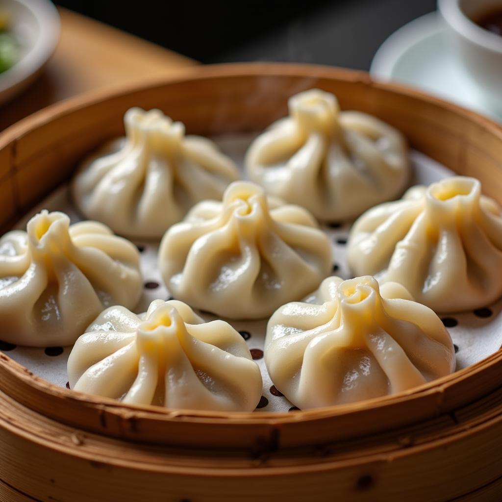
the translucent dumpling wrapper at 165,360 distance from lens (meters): 0.350
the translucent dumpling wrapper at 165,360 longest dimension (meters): 0.056
